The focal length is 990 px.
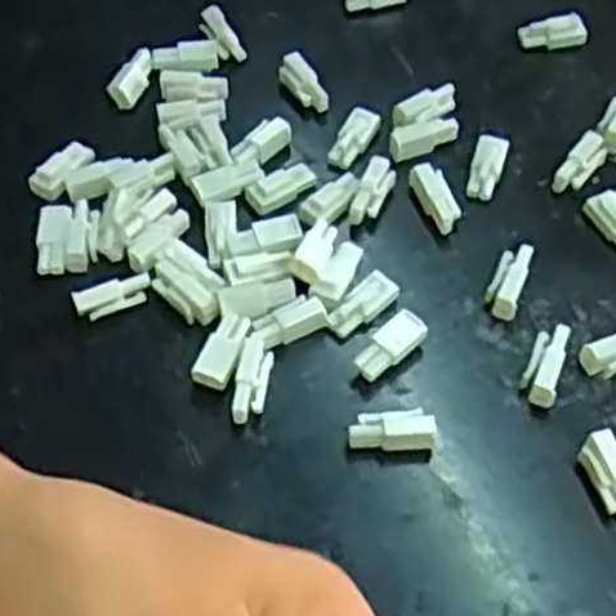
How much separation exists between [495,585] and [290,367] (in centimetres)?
8.8

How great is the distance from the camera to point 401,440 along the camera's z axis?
11.41 inches

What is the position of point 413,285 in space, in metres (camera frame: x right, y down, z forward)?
(0.034, -0.008, 0.325)

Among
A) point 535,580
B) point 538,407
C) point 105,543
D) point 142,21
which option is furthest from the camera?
point 142,21

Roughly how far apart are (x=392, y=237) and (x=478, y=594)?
0.404 feet

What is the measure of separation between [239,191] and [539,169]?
110 millimetres

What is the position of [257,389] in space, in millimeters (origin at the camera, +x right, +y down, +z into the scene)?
(-15, 24, 297)

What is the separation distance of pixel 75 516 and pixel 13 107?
216 mm

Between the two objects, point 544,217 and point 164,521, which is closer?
point 164,521

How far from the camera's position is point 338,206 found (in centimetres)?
33.8

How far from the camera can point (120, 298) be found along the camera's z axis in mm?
316

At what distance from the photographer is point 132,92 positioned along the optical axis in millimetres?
370

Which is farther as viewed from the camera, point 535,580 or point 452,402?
point 452,402

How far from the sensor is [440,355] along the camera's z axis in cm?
31.5

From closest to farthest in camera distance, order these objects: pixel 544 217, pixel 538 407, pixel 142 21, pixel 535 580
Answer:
pixel 535 580 < pixel 538 407 < pixel 544 217 < pixel 142 21

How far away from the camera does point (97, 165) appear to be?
347mm

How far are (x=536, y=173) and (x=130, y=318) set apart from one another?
15.5 centimetres

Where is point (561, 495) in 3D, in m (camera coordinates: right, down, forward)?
(0.073, 0.054, 0.288)

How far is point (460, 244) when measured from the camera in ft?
1.113

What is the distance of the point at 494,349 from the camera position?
31.6 cm

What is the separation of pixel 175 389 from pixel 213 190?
75 millimetres

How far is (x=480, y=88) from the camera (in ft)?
1.256
